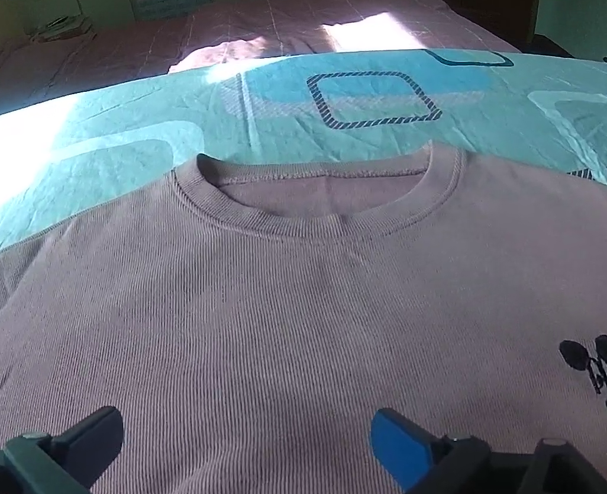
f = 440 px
When the spot at pixel (201, 183) and the spot at pixel (200, 340) are compared by camera distance, the farther is the spot at pixel (201, 183).
The segment joining the spot at pixel (25, 266) and the spot at pixel (187, 3) has a length of 91 inches.
The distance between the lens and the spot at pixel (282, 28) is 50 inches.
Straight-line distance, the spot at pixel (282, 28) to the spot at pixel (280, 393): 52 inches.
Of the spot at pixel (187, 3) and the spot at pixel (280, 393), the one with the larger depth is the spot at pixel (187, 3).
